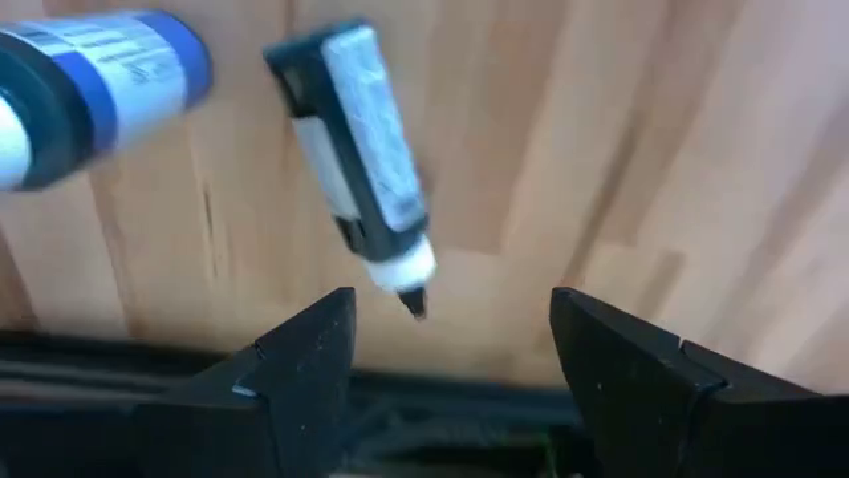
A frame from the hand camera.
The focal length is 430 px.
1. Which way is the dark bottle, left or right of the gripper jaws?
Easy: left.
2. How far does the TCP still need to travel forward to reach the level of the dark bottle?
About 1.7 inches, forward only.
